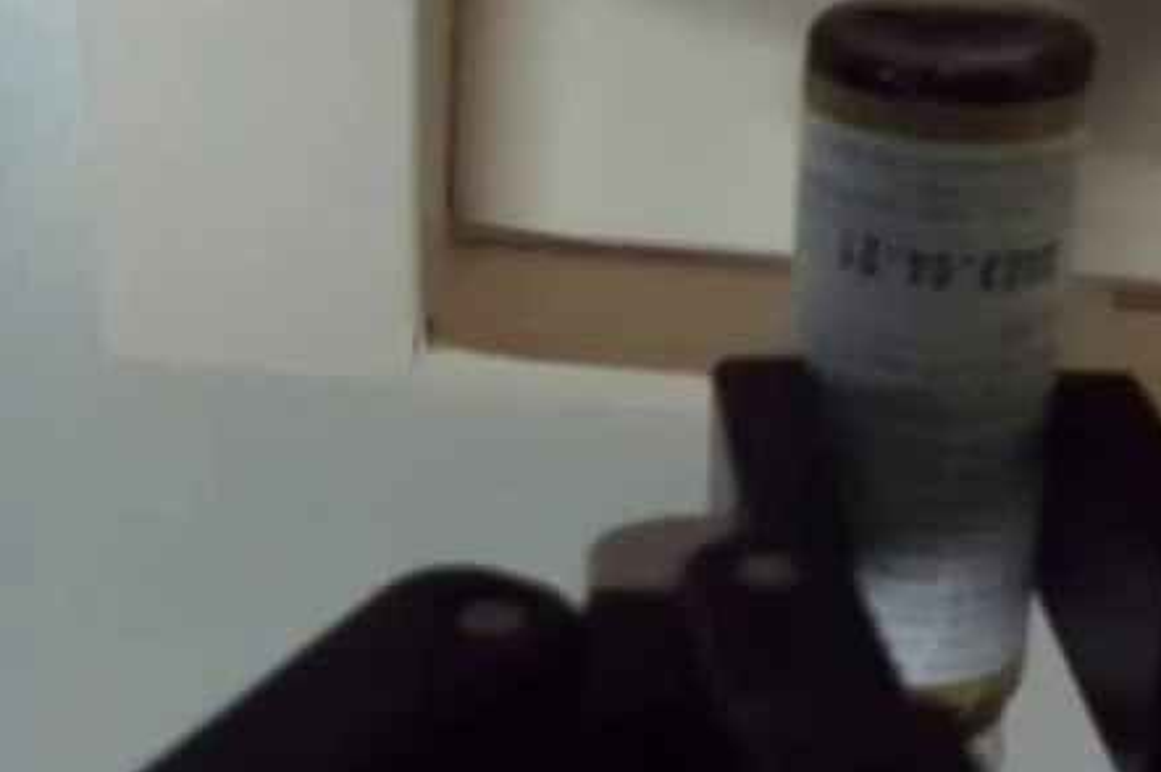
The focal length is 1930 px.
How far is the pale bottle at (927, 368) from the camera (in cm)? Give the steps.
Real size ~ 2.2 cm
Opposite edges: (793, 353), (1054, 383)
Size in the image = sqrt((1054 - 793)**2 + (383 - 353)**2) = 263 px
Depth = focal length * real size / size in the image = 1930 * 2.2 / 263 = 16.1 cm
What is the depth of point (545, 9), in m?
0.216
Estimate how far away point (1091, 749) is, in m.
0.274
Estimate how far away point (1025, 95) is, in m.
0.155
